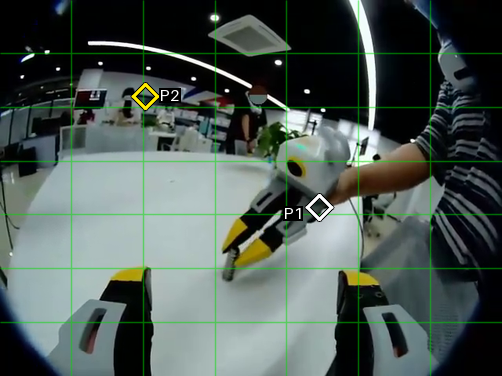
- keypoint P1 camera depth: 19.4 cm
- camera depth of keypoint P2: 326.0 cm
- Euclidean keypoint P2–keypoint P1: 497.5 cm
